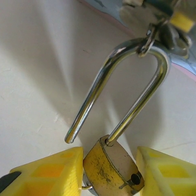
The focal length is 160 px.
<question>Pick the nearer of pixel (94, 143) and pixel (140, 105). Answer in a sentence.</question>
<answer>Of the two, pixel (94, 143) and pixel (140, 105), the one nearest the camera is pixel (140, 105).</answer>
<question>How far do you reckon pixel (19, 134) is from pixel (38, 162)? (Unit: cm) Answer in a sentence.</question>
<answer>Between pixel (19, 134) and pixel (38, 162), the distance is 5 cm.</answer>
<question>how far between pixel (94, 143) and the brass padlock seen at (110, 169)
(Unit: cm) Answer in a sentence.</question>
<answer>As the crow flies, pixel (94, 143) to the brass padlock seen at (110, 169) is 3 cm.</answer>
